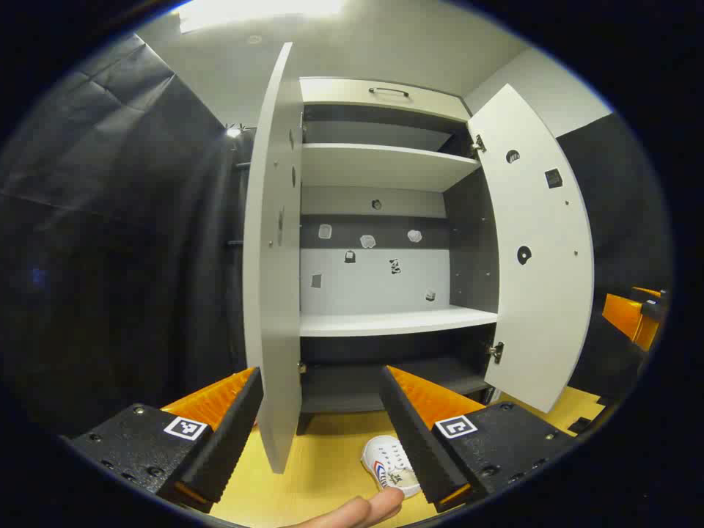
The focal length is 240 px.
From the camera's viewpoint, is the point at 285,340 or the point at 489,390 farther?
the point at 489,390

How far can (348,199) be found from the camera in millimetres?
717

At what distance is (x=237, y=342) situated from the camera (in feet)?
2.978

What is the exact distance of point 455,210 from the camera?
27.01 inches

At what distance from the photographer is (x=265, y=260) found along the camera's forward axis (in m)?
0.195

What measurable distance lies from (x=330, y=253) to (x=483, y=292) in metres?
0.459

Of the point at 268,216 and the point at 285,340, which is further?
the point at 285,340

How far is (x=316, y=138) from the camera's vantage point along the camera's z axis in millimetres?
668

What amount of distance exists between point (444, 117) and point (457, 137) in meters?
0.098

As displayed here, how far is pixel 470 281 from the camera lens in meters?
0.617

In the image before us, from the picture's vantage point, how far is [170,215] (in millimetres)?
576

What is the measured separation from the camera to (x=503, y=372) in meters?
0.391

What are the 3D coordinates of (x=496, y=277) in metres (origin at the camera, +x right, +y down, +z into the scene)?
(0.356, 0.035, 0.493)

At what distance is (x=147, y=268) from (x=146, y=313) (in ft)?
0.493

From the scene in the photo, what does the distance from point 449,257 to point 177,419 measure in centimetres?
80.3

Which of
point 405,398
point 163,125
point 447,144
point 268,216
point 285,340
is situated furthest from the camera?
point 447,144

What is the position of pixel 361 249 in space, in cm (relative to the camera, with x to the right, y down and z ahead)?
(2.9, -4.9, 71.2)
